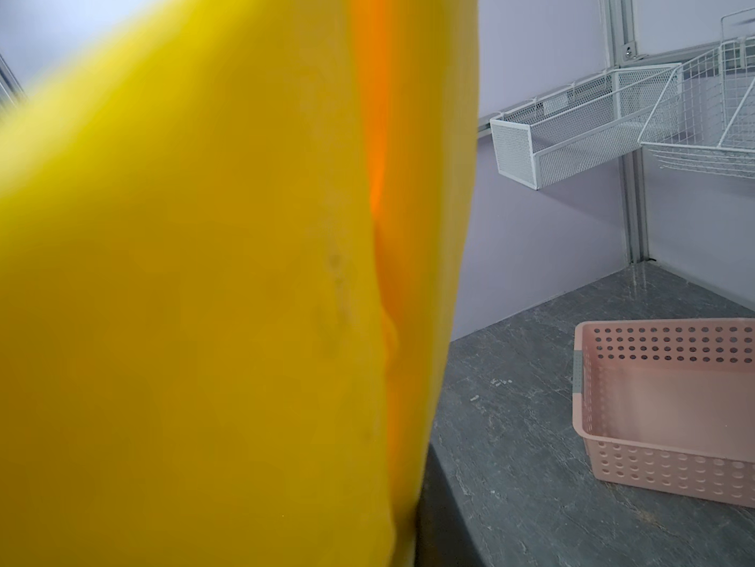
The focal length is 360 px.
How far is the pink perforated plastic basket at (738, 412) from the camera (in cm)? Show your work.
Real span ≈ 22.3 cm
Opposite edges: (736, 503), (739, 319)
Span in pixels = √((739 - 736)² + (503 - 319)²) = 184 px
Distance = focal length · real span / span in pixels = 360 · 22.3 / 184 = 43.6 cm
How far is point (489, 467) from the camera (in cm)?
52.0
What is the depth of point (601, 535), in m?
0.41
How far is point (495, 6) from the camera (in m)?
0.66
